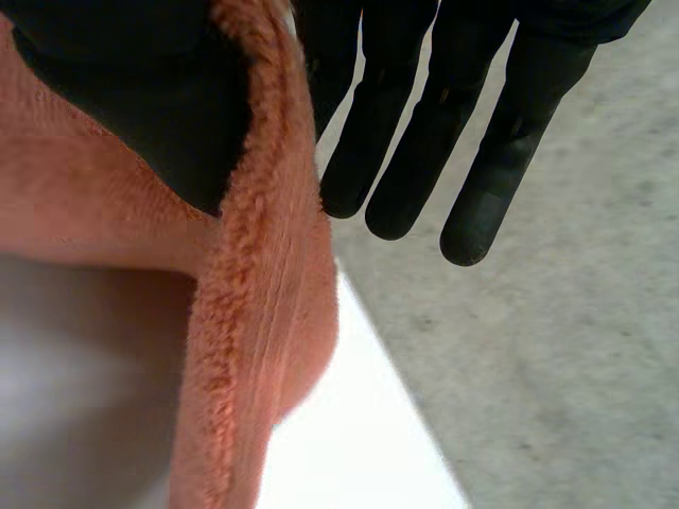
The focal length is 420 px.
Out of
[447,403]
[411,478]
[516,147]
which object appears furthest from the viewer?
[447,403]

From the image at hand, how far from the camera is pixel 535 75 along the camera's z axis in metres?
0.10

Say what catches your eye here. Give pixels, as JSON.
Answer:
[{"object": "towel", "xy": [255, 317]}]

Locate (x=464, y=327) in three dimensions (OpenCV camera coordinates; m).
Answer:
(0.181, 0.108, 0.590)

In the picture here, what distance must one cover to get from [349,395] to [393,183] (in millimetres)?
386

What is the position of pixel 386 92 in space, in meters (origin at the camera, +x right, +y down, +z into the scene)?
(0.016, -0.049, 0.129)

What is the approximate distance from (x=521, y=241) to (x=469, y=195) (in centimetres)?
49.2

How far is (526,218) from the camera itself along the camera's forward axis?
0.56 metres

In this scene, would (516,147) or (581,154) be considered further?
(581,154)

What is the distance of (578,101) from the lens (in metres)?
0.55

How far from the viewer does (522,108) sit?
0.11m

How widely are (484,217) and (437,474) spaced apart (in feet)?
1.72

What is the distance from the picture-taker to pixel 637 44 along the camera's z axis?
0.52 m

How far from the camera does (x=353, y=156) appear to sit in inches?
5.22

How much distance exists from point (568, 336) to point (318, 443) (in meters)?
0.35

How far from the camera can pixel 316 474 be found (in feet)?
1.16

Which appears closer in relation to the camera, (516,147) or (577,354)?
(516,147)

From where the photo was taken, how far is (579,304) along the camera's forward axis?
529 mm
